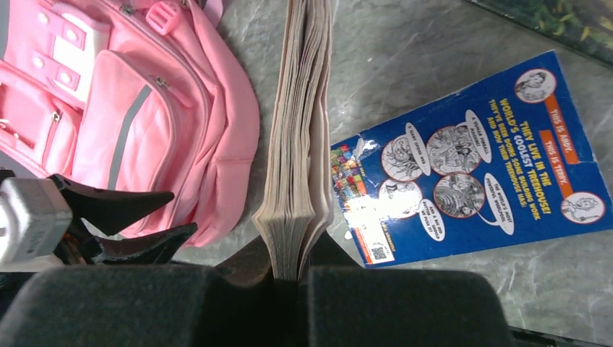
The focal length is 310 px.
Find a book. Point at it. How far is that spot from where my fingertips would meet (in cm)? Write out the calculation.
Where the fingertips would meet: at (300, 211), depth ≈ 14.9 cm
Book: at (469, 177), depth ≈ 24.9 cm
Ahead = object depth - fingertip depth = 24.9 - 14.9 = 10.0 cm
Right of the fingertips ≈ 13.1 cm
Down from the fingertips ≈ -1.4 cm
Distance = √(ahead² + right² + down²) = √(10.0² + 13.1² + (-1.4)²) = 16.5 cm
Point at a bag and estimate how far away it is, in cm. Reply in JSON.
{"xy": [131, 115], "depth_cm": 34.2}
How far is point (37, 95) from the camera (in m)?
0.417
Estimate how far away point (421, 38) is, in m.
0.271
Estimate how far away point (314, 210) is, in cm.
9.1
